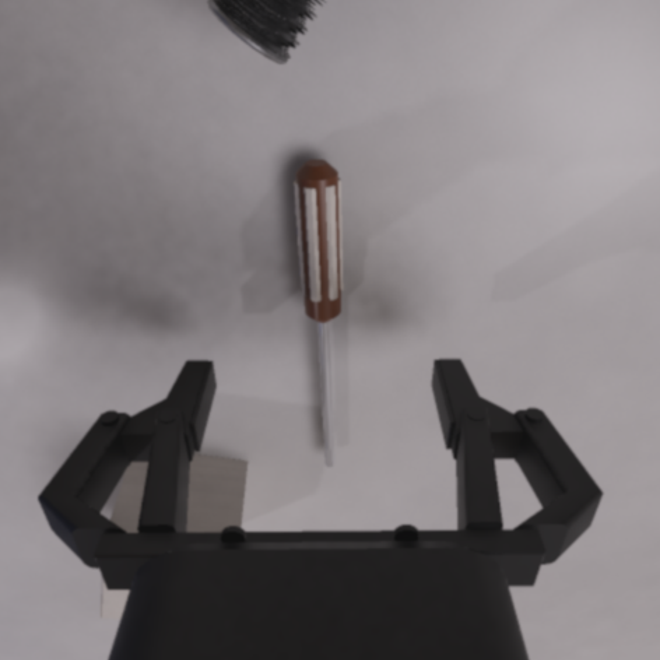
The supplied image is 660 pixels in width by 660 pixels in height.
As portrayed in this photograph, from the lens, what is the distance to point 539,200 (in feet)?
0.543

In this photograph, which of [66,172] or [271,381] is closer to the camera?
[66,172]

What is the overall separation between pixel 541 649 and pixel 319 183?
309 millimetres

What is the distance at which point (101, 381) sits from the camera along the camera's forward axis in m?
0.198

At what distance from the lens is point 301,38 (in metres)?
0.138

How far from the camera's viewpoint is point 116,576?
0.388 ft

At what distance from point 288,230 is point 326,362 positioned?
0.152 feet

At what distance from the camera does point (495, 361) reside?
0.200 meters

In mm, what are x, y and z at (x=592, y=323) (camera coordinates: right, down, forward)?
(90, -2, 192)

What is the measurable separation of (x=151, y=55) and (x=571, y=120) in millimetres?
112

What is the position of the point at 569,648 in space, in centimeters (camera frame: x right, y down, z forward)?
(13.8, 18.2, 32.4)

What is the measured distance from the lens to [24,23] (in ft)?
0.441

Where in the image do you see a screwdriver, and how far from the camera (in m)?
[320, 267], 0.162 m

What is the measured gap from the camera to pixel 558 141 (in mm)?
156

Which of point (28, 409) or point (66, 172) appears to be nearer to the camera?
point (66, 172)

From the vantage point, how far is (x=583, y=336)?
19.5cm
